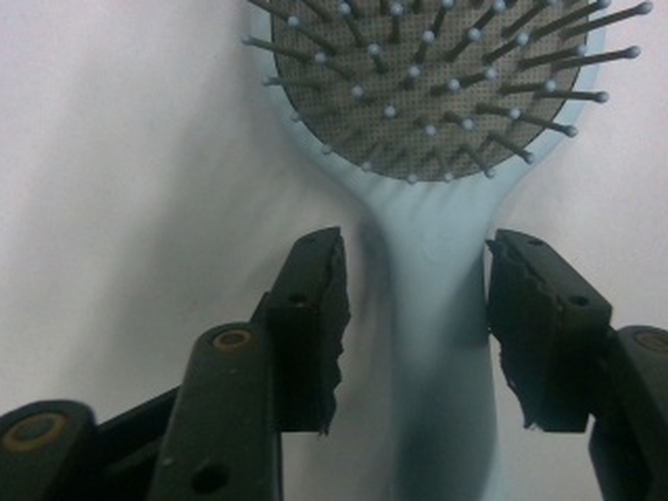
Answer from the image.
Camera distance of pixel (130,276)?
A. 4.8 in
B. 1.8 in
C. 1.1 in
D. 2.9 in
A. 4.8 in
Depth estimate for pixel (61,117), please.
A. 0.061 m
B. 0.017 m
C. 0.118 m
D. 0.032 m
C. 0.118 m
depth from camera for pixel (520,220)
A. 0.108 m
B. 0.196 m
A. 0.108 m
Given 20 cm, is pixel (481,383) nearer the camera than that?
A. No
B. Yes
B. Yes
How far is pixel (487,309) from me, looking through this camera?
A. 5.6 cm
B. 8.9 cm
B. 8.9 cm
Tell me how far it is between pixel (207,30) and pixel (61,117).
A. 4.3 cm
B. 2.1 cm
A. 4.3 cm
